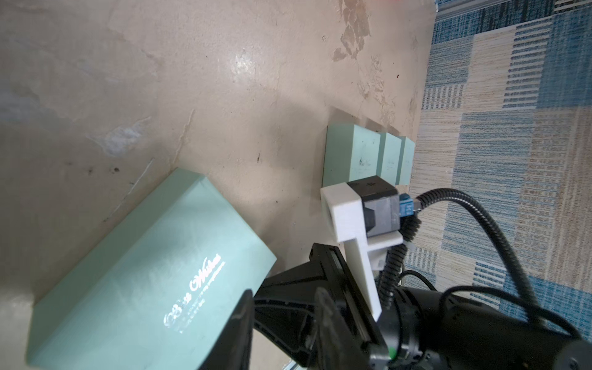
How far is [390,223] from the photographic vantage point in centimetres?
13.3

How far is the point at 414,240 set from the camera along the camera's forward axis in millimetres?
703

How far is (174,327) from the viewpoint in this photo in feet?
0.34

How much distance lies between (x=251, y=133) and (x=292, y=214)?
95 mm

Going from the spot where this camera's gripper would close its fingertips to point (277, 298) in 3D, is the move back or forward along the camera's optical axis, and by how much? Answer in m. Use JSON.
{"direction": "forward", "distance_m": 0.058}

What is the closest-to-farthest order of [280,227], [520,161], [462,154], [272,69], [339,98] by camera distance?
[272,69] → [280,227] → [339,98] → [520,161] → [462,154]

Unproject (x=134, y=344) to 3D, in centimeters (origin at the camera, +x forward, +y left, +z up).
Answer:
(9.1, 6.7, -6.9)

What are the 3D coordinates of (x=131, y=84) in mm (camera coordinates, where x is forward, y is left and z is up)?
(109, 82, 47)

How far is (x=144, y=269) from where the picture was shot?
0.09 meters

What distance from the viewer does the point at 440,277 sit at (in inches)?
25.83

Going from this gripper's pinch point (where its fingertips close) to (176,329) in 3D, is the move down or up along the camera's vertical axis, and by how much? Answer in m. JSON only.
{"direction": "down", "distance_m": 0.020}

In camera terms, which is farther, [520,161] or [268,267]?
[520,161]

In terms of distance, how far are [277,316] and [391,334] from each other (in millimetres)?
88

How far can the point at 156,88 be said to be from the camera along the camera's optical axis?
0.388ft

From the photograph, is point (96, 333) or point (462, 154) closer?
point (96, 333)

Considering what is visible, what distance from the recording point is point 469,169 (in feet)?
1.99

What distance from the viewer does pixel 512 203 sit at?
54.5 centimetres

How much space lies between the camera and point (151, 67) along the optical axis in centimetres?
11.5

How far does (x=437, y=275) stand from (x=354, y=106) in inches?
25.90

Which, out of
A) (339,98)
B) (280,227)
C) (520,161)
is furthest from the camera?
(520,161)

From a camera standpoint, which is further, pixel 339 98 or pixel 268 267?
pixel 339 98

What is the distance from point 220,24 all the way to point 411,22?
490 millimetres

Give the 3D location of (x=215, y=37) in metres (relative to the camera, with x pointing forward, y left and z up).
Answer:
(0.140, 0.047, 0.090)

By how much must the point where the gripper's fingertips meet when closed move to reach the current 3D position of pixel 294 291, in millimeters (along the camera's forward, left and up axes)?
(62, -6, -29)

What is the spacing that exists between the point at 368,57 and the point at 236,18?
0.797 ft

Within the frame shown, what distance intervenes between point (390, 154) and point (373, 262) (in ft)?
0.80

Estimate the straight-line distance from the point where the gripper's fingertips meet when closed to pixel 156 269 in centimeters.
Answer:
6.1
